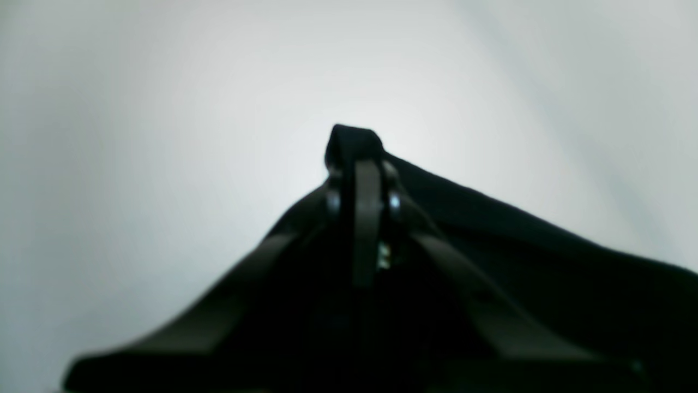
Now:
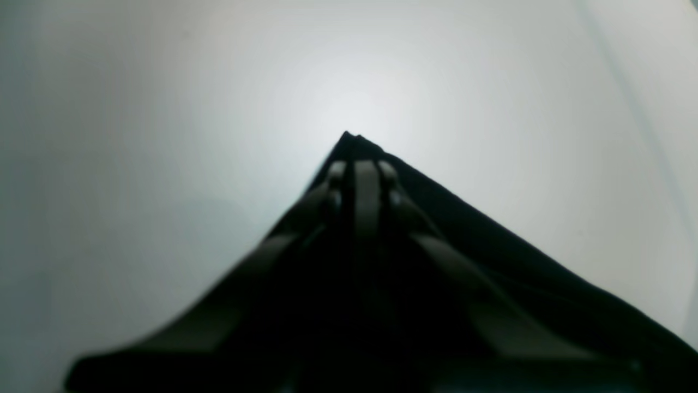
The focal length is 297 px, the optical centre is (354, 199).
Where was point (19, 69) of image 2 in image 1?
out of view
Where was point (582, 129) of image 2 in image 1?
out of view
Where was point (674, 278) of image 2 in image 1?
out of view
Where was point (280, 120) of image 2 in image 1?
out of view
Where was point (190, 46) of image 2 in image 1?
out of view
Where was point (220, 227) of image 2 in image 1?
out of view
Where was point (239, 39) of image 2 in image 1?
out of view
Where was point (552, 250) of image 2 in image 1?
out of view
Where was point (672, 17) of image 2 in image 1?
out of view
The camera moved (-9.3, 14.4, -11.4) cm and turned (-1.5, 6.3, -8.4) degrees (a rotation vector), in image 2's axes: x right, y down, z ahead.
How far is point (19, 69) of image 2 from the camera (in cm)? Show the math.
Match in image 1: out of view, so can't triangulate
Depth by eye ≈ 14.7 cm
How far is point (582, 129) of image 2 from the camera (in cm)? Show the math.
Match in image 1: out of view, so can't triangulate
Depth by eye ≈ 23.0 cm
